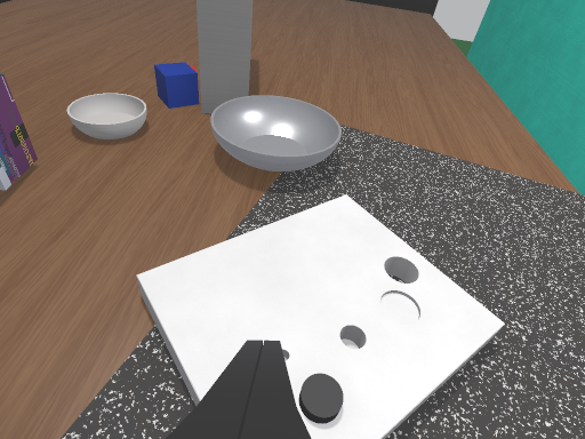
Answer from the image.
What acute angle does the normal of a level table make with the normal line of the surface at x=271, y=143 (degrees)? 0°
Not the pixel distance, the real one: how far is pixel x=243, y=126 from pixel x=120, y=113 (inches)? 6.3 inches
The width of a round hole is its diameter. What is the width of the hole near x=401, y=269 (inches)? 1.1 inches
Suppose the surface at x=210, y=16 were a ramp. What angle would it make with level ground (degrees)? 90°
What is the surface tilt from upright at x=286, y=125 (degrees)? 51°
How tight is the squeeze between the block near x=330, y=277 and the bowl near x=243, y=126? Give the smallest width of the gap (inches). 2.0 inches
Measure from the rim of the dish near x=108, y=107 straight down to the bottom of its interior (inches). 0.8 inches
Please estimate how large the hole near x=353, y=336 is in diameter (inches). 0.7 inches
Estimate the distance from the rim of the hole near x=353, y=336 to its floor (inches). 0.7 inches
